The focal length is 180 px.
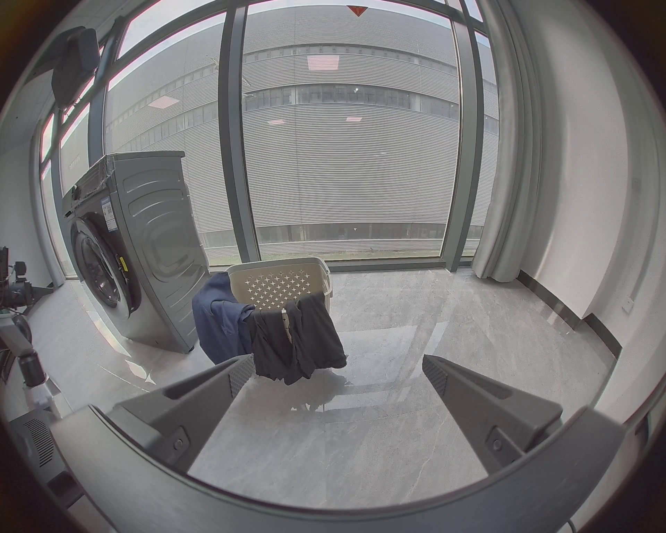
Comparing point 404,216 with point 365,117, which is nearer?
point 365,117

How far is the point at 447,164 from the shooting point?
1.014m

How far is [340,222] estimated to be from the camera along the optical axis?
3.898ft

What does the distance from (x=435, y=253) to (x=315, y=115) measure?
4.258 ft

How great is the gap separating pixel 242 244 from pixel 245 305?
2.402 feet

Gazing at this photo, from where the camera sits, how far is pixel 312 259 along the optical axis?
67.5 centimetres

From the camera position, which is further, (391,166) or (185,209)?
(391,166)

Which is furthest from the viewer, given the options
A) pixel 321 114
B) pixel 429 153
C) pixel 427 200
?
pixel 427 200

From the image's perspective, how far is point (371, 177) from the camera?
1.056 m

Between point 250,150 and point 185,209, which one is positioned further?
point 250,150

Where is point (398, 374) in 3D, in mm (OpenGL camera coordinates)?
(243, -405, -592)

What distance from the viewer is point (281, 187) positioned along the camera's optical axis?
1057mm

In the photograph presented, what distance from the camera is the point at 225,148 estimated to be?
0.774m

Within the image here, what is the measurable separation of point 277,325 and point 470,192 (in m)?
1.308

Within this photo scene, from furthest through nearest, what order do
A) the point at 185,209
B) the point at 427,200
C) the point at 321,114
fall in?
the point at 427,200
the point at 321,114
the point at 185,209

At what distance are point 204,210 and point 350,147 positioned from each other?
1.052 m

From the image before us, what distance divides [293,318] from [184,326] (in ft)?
1.929

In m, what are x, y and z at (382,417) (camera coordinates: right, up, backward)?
(0.156, -0.480, -0.457)

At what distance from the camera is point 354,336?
77.1cm

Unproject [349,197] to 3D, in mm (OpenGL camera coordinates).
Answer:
(107, 442, -1112)

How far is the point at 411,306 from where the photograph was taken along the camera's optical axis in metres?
0.923

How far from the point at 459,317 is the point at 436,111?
1.271 meters

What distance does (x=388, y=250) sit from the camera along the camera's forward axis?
4.287 ft
